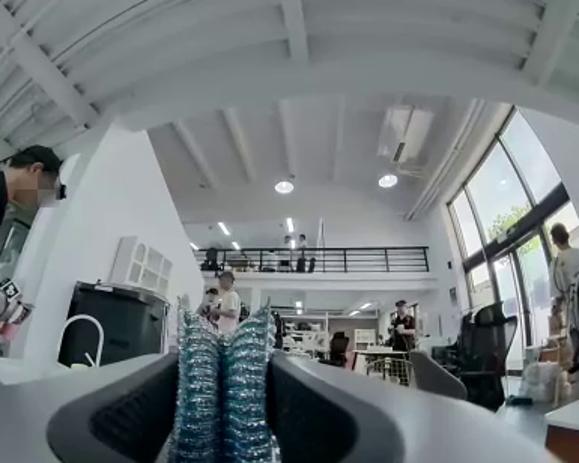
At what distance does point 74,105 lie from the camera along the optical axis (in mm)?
1243

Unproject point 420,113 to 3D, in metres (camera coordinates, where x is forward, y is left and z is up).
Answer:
(4.155, -2.637, 2.293)

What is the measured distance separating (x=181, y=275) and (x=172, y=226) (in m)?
0.948

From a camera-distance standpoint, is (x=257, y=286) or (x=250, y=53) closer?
(x=250, y=53)

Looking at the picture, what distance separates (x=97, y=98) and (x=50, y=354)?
6.703 ft

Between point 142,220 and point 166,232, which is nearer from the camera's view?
point 142,220

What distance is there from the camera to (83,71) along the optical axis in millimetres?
1135

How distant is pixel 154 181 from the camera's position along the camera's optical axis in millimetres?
2996

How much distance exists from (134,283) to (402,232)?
6316 millimetres

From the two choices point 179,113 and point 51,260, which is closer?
point 51,260

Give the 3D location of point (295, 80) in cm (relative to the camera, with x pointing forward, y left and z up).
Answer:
(132.3, -7.4, 94.5)

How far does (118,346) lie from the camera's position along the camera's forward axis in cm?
93.0

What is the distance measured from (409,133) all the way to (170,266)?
5.331m

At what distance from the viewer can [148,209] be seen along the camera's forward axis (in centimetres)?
284.6

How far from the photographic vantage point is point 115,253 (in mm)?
2160

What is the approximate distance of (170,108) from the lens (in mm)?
1392

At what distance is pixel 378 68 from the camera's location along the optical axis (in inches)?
50.92
